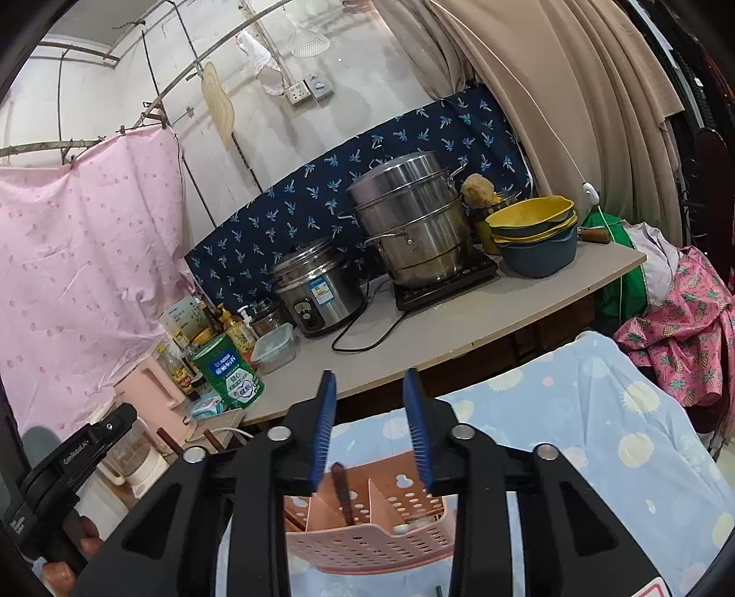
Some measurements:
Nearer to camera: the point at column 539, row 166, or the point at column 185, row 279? the point at column 539, row 166
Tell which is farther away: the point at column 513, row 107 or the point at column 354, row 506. the point at column 513, row 107
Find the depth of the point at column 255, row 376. roughly 28.5 inches
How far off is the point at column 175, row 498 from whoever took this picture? roughly 1.9 inches
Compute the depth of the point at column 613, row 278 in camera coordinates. roughly 17.4 inches
